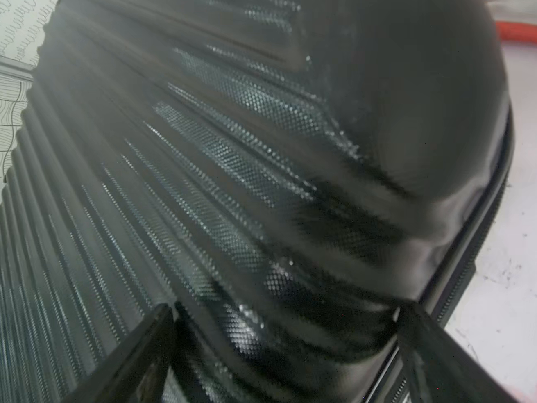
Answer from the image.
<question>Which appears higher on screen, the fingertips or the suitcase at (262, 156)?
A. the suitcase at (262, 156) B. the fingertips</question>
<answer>A</answer>
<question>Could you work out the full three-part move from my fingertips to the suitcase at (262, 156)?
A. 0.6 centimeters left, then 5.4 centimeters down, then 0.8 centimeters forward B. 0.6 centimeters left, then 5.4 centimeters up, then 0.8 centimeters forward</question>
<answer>B</answer>
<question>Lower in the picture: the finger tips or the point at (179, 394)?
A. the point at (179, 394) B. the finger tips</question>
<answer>A</answer>
